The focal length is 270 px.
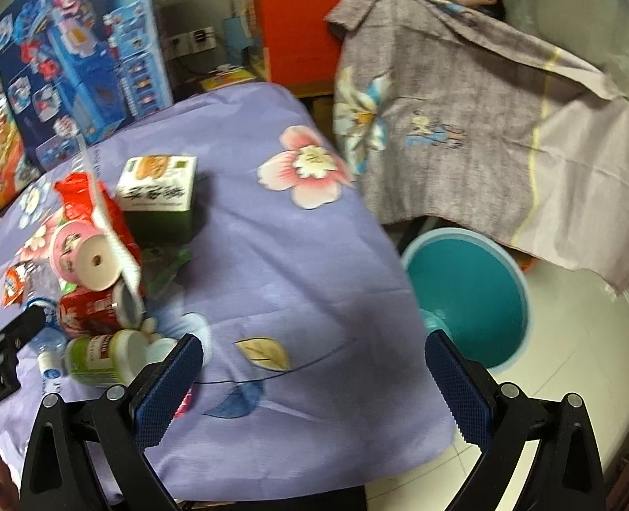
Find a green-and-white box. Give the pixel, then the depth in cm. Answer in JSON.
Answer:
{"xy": [159, 191], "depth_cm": 26.7}

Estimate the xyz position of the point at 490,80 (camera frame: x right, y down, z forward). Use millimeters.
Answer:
(411, -412, 434)

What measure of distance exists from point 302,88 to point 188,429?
0.68 m

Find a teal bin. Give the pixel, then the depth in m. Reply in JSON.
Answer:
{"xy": [468, 292], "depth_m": 0.444}

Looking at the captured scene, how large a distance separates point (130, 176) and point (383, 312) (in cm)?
32.7

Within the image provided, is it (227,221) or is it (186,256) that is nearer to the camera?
(186,256)

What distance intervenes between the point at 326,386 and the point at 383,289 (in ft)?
0.36

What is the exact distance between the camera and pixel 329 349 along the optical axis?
0.23 m

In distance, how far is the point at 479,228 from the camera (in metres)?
0.40

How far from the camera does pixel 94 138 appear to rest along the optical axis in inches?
16.56

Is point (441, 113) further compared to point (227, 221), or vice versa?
point (441, 113)

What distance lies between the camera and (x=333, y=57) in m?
0.55

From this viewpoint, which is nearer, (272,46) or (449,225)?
(449,225)

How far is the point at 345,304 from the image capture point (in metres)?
0.25

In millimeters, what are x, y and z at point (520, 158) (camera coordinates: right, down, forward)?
(430, -205, 418)

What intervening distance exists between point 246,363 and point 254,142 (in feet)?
1.07

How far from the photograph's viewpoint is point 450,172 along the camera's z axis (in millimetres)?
424

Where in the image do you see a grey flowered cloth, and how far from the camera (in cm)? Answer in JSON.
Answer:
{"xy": [472, 121], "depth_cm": 46.7}

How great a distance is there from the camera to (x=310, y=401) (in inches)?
7.95

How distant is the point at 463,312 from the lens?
46.1 centimetres
